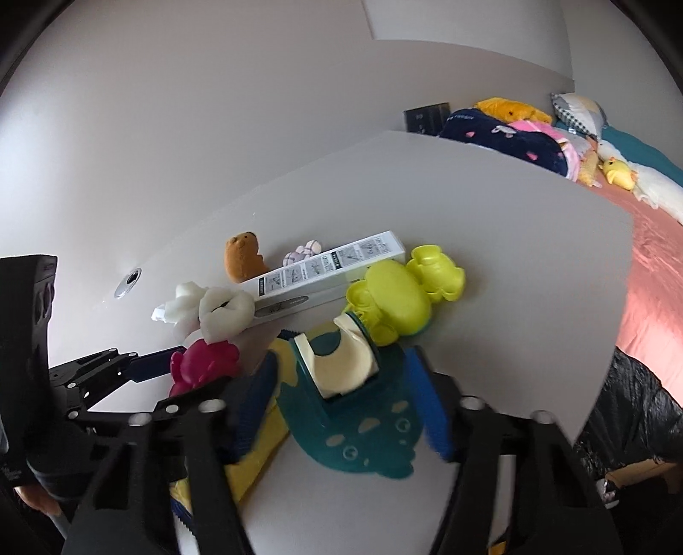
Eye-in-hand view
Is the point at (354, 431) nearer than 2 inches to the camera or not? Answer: No
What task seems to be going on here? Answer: The gripper seems to be reaching for the cream and teal object on the table.
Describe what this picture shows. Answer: A robot gripper reaches over a pale table holding a long white box, small colorful objects and a teal animal-shaped item, with a bed covered in pink bedding and plush toys behind it.
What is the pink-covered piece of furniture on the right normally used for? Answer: Sleeping or resting
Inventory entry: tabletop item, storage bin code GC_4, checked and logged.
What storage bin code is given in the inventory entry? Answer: GC_4
